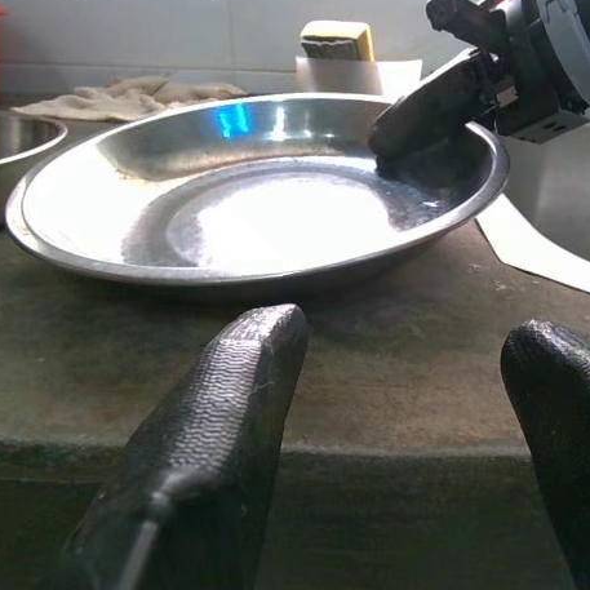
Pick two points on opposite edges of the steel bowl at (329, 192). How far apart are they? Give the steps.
Real span ~ 17.1 cm
Edge pixels: (8, 211), (503, 182)
Span in the image = sqrt((503 - 8)**2 + (211 - 182)**2) = 496 px
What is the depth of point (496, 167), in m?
0.198
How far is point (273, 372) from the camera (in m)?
0.079
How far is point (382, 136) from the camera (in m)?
0.255
